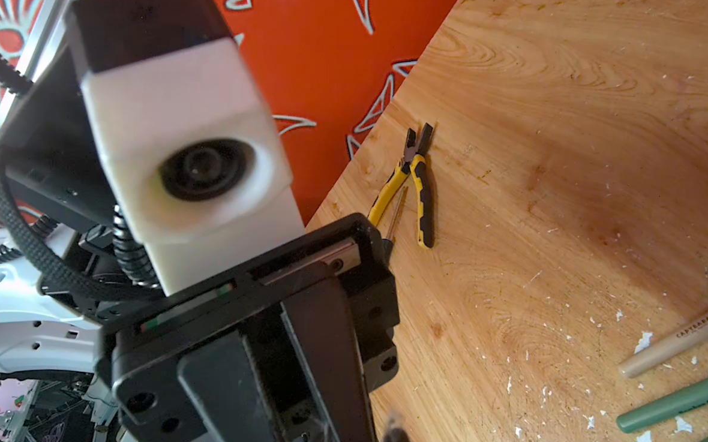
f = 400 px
ok so the spot at pixel x=467, y=42 and the spot at pixel x=551, y=268, which one is further away from the camera in this shot
Answer:
spot at pixel x=467, y=42
Distance from camera to the spot at pixel x=247, y=315: does it exceed 0.06 meters? True or false?
Answer:
True
For the spot at pixel x=423, y=78 and the spot at pixel x=133, y=407, how much farther from the camera is the first? (Unit: m)
Answer:
0.481
